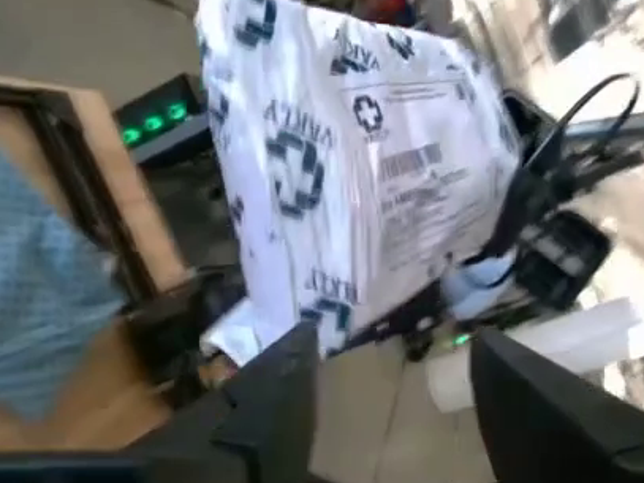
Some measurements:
Which has the larger distance to the camera, the surface at (390, 410) or the surface at (361, 461)? Reply in plain English. -> The surface at (390, 410), I'd say.
Give me the depth of the surface at (608, 32). Measure in metres. Reply in plain English. -> 3.86 metres, roughly.
At what distance from the camera does the surface at (75, 75) appear (metres)? Reply in plain English. -> 2.27 metres, roughly.
Determine whether the surface at (135, 57) is positioned at a distance of less than 1 metre from the camera. (yes/no) -> No
distance camera the surface at (114, 129)
Measure in metres. Reply in plain English. -> 0.87 metres.
how far is the surface at (361, 461) from the surface at (608, 32) in real life
Measure in metres. Reply in plain English. -> My estimate is 3.71 metres.
What is the distance between the camera and the surface at (13, 127) (metres)? Reply in plain English. -> Close to 0.68 metres.
